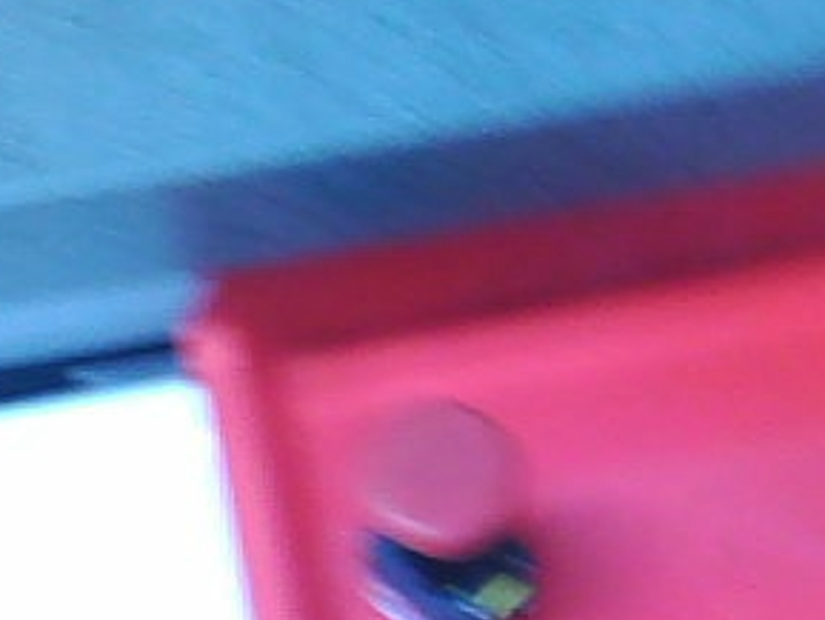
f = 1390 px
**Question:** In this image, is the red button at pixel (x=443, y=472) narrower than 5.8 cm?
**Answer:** Yes

